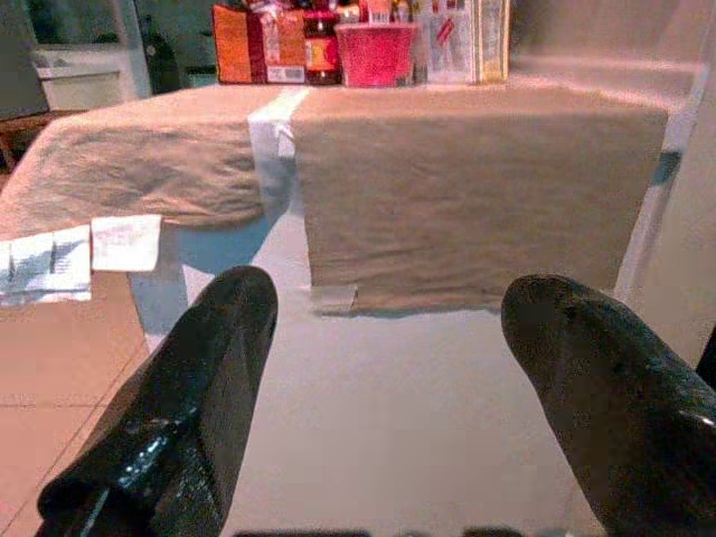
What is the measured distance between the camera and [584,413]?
0.08m

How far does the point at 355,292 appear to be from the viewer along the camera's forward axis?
0.45 m

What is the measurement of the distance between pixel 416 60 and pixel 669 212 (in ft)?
1.38

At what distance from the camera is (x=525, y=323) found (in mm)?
97

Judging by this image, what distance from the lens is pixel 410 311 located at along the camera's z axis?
0.46 m

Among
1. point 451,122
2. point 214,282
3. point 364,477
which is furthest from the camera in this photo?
point 364,477

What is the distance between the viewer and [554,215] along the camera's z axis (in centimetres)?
40.8

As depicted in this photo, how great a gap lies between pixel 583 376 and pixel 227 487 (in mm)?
61

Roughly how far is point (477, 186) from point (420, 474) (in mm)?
383

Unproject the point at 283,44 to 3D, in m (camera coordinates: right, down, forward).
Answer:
(-0.122, -0.355, 0.733)

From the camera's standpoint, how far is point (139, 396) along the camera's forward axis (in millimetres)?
60

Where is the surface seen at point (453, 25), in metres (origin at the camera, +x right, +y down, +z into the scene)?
(0.139, -0.355, 0.675)

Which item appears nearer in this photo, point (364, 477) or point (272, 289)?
point (272, 289)

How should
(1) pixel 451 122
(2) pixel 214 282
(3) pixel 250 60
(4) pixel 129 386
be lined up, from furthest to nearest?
(3) pixel 250 60 → (1) pixel 451 122 → (2) pixel 214 282 → (4) pixel 129 386

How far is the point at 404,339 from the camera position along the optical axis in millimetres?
479

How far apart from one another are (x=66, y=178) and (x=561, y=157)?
0.43 metres

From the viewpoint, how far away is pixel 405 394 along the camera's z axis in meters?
0.52

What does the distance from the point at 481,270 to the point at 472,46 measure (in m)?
0.40

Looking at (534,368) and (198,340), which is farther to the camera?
(534,368)

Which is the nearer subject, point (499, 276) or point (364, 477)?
point (499, 276)

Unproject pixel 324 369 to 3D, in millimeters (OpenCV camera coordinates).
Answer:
(-38, 115, 498)

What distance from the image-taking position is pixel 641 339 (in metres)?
0.07

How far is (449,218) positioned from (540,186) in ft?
0.27
